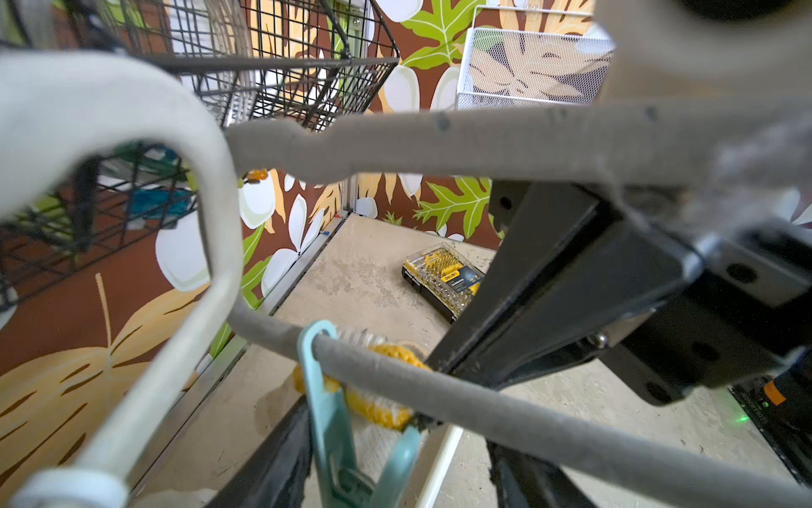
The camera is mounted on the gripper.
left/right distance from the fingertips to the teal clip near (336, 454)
Left by 0.02 m.
